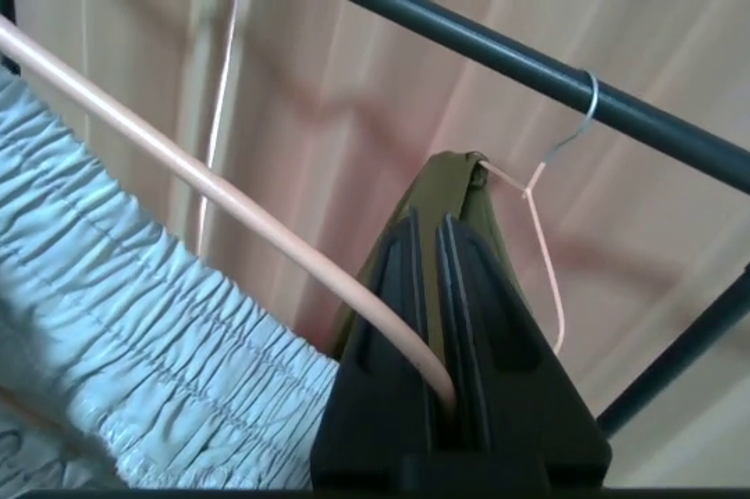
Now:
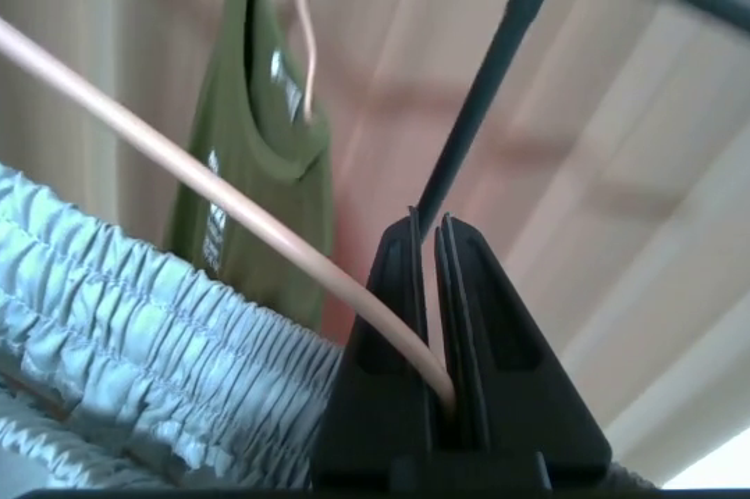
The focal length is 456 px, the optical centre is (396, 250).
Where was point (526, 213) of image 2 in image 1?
[694, 396]
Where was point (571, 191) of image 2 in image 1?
out of view
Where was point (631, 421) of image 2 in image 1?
out of view
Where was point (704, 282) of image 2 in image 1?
out of view
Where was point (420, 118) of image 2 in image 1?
[594, 290]
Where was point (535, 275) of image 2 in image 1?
[691, 458]
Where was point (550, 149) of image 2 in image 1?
[735, 342]
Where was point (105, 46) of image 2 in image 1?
[317, 183]
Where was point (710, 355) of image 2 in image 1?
out of view
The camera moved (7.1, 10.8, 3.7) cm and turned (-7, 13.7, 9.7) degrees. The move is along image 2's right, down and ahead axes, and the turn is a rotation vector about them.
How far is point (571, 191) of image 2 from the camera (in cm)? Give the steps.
Same point in image 1: out of view, so can't triangulate
Depth: about 60.5 cm
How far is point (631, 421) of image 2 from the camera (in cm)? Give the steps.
Same point in image 1: out of view, so can't triangulate
Depth: about 91.8 cm
